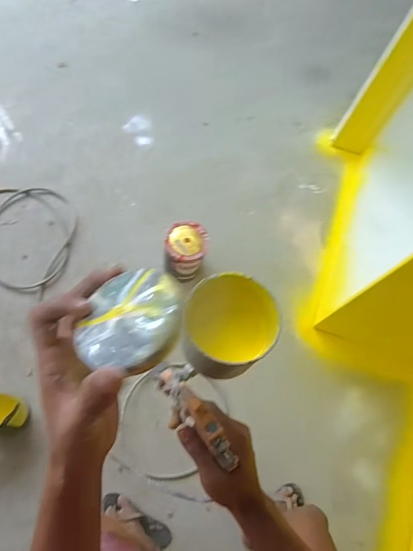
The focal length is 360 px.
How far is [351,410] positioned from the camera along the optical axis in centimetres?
134.1

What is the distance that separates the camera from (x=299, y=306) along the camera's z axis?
155.2 cm

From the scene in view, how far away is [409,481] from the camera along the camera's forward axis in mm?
1339

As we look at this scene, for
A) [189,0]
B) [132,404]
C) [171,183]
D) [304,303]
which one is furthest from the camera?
[189,0]

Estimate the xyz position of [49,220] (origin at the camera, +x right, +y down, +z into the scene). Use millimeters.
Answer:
(-693, -229, 1543)

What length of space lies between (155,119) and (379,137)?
1.00 meters

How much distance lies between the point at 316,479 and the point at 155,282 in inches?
51.42

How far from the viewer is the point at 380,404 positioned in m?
1.39

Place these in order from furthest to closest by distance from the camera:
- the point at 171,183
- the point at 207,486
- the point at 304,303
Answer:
the point at 171,183, the point at 304,303, the point at 207,486

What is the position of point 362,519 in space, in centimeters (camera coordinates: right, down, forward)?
(52.3, 83.7, 118.8)

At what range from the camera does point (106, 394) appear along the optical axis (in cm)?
20.0

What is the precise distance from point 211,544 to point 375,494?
61.3cm

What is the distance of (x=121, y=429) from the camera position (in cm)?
116.8

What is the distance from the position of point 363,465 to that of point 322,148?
55.83 inches

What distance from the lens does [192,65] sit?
6.848 feet

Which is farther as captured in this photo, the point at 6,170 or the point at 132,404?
the point at 6,170

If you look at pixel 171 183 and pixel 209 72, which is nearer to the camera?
pixel 171 183

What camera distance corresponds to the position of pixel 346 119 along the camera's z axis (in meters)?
1.84

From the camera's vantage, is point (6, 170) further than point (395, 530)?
Yes

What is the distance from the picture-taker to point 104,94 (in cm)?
201.5

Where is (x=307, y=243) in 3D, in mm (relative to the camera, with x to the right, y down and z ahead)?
(413, -113, 1671)

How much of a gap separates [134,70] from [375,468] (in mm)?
2175

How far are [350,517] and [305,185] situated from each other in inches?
53.79
